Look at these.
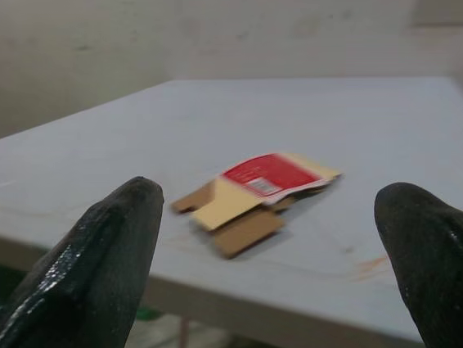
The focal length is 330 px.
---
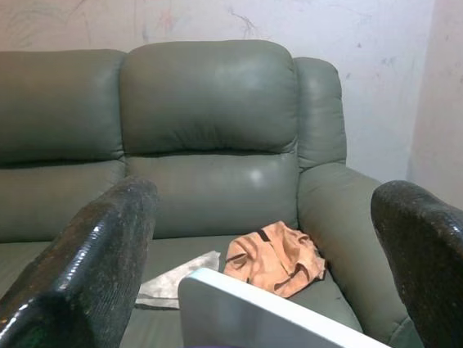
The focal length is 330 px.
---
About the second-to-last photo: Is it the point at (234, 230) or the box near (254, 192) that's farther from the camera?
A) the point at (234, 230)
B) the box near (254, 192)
B

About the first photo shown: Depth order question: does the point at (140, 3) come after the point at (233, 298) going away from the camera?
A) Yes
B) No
A

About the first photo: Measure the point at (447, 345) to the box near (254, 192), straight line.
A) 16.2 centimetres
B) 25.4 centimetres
B

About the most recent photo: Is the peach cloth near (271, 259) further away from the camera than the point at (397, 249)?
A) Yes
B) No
A

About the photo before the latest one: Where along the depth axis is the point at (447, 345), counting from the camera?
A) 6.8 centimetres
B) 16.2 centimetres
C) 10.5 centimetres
A

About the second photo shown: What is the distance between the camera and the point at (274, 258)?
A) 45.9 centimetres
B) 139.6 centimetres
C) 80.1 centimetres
C

